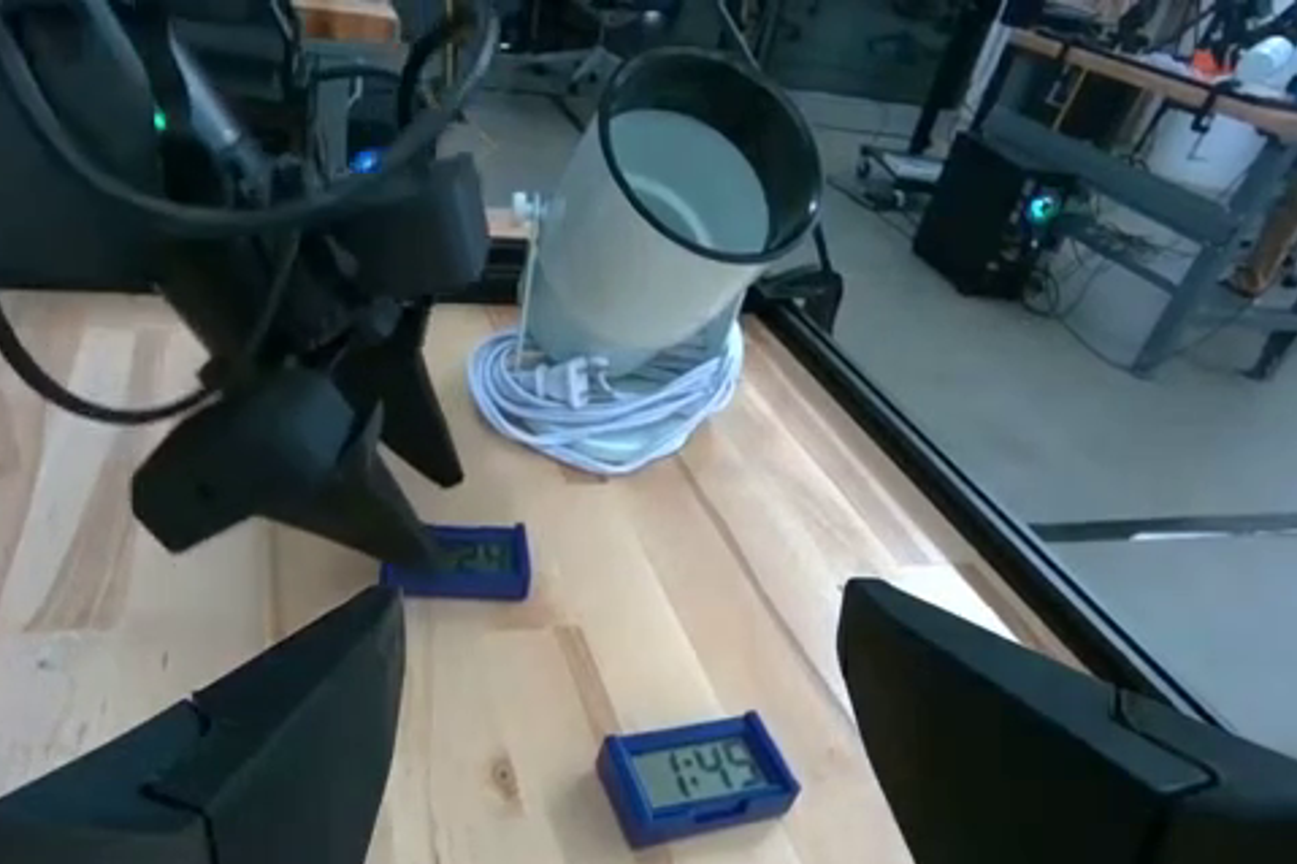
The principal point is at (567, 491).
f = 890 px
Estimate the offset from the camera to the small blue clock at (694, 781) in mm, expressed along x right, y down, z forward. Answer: [46, 103, 303]
